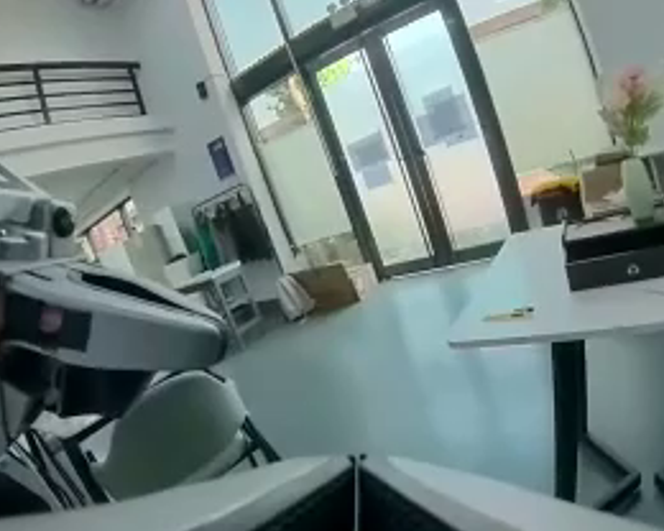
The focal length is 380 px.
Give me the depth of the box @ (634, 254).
0.56 metres.
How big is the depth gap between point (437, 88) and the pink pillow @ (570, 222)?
I can't answer that: there isn't a pink pillow in the photo.
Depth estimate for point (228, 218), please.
4.41 metres.
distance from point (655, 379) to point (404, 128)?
3.06 metres.
